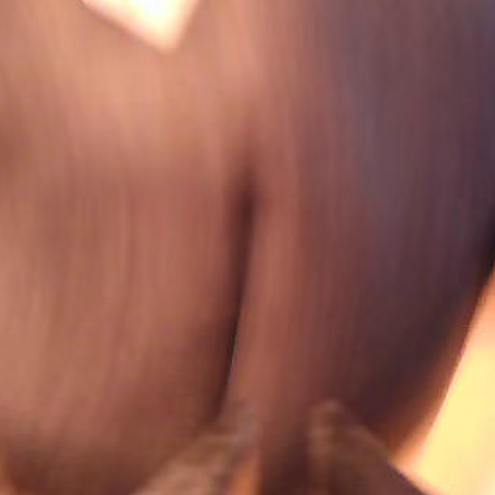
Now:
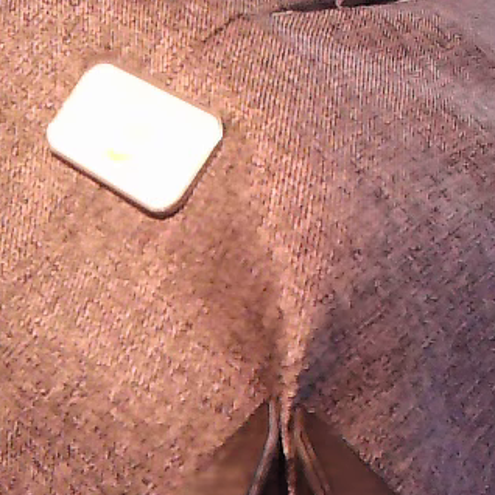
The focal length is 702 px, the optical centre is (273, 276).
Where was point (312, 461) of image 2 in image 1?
on the gripper
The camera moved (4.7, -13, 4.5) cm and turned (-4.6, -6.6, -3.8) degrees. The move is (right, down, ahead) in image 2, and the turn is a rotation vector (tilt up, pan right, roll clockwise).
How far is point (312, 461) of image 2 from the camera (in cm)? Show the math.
Same point in image 1: it moves with the camera, so can't triangulate
Estimated depth ≈ 10.4 cm
